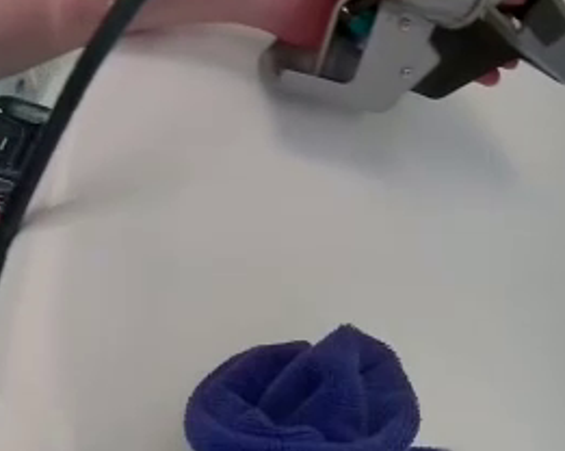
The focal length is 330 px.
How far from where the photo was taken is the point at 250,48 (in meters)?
0.209

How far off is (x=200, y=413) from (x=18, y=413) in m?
0.084

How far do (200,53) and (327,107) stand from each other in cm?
8.0

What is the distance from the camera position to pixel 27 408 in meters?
0.094

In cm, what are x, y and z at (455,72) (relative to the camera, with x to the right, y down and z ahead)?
(9.9, -9.6, 18.8)

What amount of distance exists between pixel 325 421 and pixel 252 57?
0.204m

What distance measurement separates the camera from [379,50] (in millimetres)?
149

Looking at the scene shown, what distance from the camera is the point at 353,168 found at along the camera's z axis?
0.630 feet

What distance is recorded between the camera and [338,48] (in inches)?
6.08

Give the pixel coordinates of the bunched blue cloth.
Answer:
[301, 430]

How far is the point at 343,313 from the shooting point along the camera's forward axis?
15.1 cm

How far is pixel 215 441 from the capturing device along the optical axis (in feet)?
0.226

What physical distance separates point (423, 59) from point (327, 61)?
4.4cm

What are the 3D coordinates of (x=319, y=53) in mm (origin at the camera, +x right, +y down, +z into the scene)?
(17, -83, 160)

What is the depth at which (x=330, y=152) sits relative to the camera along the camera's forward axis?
19.1 cm
